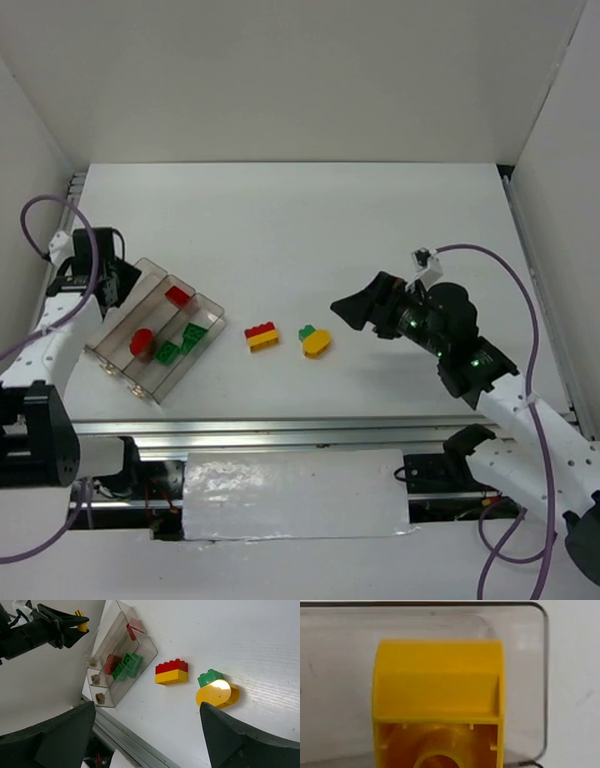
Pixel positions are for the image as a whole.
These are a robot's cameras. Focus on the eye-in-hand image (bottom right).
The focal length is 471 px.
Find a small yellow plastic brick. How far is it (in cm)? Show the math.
Position in the image: (437, 751)
Edges: (374, 747), (503, 747)
Size in pixels = 503 - 374 = 129 px
Physical size ~ 3.2 cm
Depth = focal length * physical size / size in pixels = 471 * 3.2 / 129 = 11.7 cm
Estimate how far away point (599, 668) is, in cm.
32.3
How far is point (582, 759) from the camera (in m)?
0.33
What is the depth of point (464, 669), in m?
0.12
